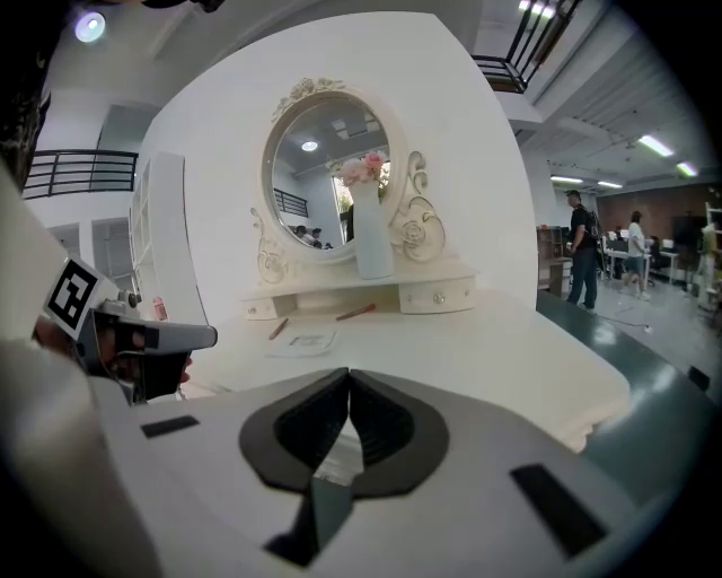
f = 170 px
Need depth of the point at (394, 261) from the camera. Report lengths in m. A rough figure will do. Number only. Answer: 0.48
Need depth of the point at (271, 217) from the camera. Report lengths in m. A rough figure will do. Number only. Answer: 0.54
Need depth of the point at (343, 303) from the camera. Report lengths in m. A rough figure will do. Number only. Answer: 0.55
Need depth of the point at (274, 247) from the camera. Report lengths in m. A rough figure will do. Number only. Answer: 0.58
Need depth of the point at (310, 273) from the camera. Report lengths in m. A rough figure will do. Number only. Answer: 0.57
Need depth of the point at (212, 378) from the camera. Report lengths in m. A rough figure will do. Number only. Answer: 0.23
